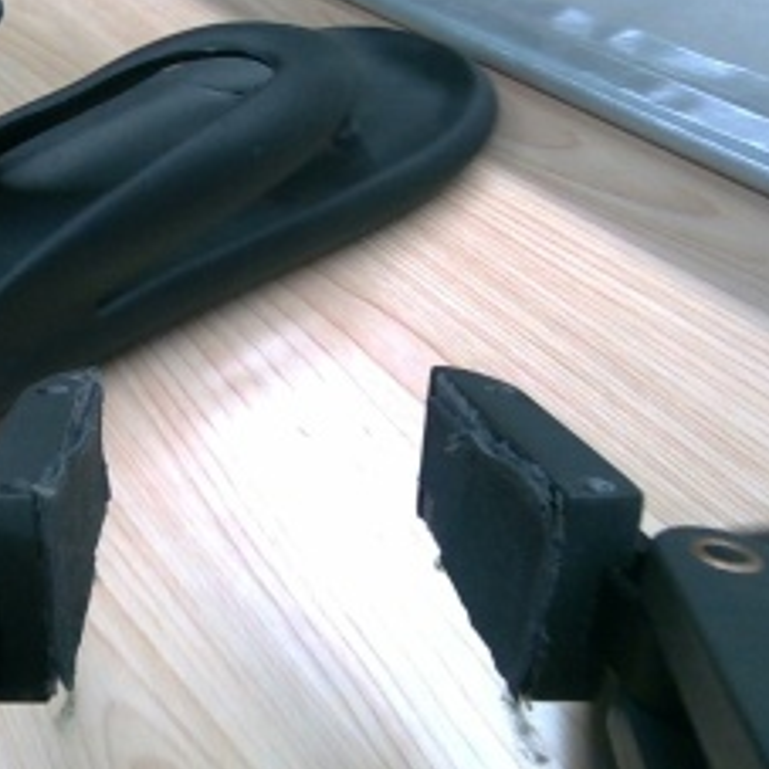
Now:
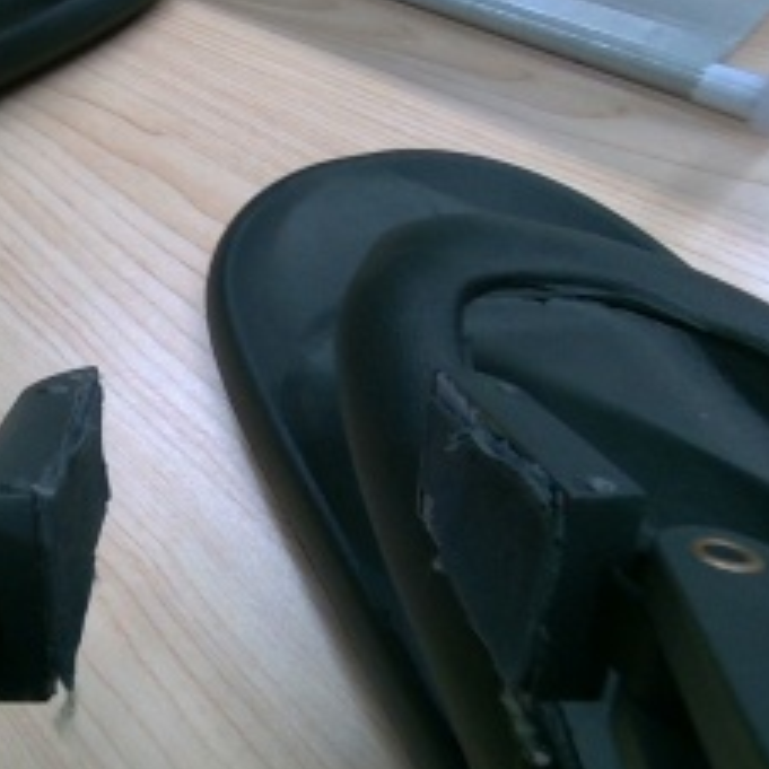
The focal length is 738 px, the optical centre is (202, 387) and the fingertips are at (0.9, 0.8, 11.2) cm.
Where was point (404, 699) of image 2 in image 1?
out of view
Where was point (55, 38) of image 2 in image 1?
[345, 219]
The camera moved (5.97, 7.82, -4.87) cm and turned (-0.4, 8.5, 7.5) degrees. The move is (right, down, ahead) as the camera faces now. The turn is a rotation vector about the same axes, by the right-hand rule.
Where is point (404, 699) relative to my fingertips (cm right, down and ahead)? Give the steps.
In image 1: out of view, so can't triangulate
Depth ≈ 13.8 cm
Right of the camera = (x - centre x) × depth / focal length = (404 - 202) × 13.8 / 738 = 3.8 cm
Down from the camera = (y - centre y) × depth / focal length = (699 - 387) × 13.8 / 738 = 5.8 cm
From the fingertips = (right, down, depth) - fingertips = (3.8, 5.8, 13.8) - (0.9, 0.8, 11.2) = (2.9, 5.0, 2.6) cm
Between the fingers? no
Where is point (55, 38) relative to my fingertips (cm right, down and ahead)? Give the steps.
In image 1: (345, 219)
Lens distortion: small
With the camera's turn undone = (345, 219) rotated by (0.4, -8.5, -7.5) degrees = (211, 206)
Disparity in y = 206 - 38 = 168 px
Pixels from centre = 206 - 387 = -181 px
Depth = (focal length × move down - pixels from centre × move ahead) / disparity = (738 × 7.82 - (-181) × (-4.87)) / 168 = (5771.16 - 881.47) / 168 = 4889.69 / 168 = 29.1 cm
Right of the camera = (x - centre x) × depth / focal length = (55 - 202) × 29.1 / 738 = -5.8 cm
Down from the camera = (y - centre y) × depth / focal length = (38 - 387) × 29.1 / 738 = -13.8 cm
From the fingertips = (right, down, depth) - fingertips = (-5.8, -13.8, 29.1) - (0.9, 0.8, 11.2) = (-6.7, -14.6, 17.9) cm
Between the fingers? no
